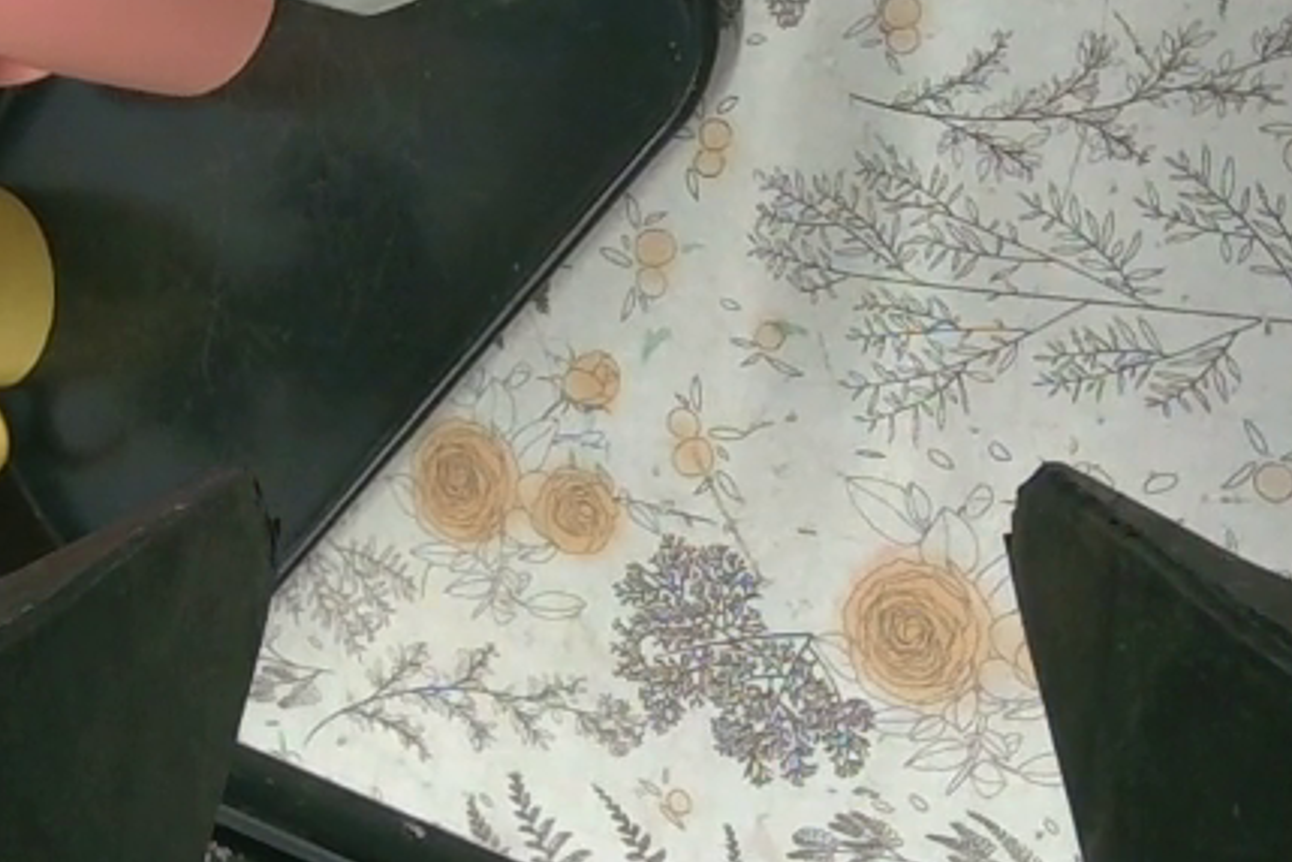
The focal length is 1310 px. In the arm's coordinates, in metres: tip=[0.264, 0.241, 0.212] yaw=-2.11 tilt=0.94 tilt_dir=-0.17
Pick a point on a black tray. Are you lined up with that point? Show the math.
Black tray: pixel (317, 221)
Where the gripper would land if it went straight down: (1012, 386)
Error right in the picture: about -0.224 m
Error up in the picture: about 0.050 m
Picture right, in the arm's axes = (cos(yaw), sin(yaw)) = (cos(-2.11), sin(-2.11)) = (-0.513, -0.858)
Picture up, in the arm's axes = (-sin(yaw), cos(yaw)) = (0.858, -0.513)
Move = error right * picture right + error up * picture up = -0.224 * (-0.513, -0.858) + 0.050 * (0.858, -0.513) = (0.158, 0.167) m
Goal = tip + move = (0.264, 0.241) + (0.158, 0.167) = (0.422, 0.408) m
Distance to move = sqrt(0.158^2 + 0.167^2) = 0.230 m
Lined up (within 0.02 m)? 0.230 >= 0.02, so no
